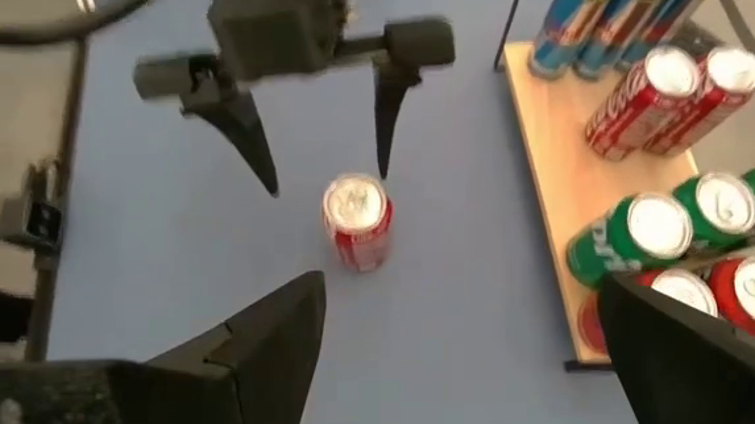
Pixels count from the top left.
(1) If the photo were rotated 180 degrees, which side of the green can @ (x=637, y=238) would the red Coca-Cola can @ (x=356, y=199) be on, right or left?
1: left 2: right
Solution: 2: right
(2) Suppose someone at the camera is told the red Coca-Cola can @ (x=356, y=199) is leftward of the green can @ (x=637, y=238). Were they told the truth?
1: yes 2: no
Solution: 1: yes
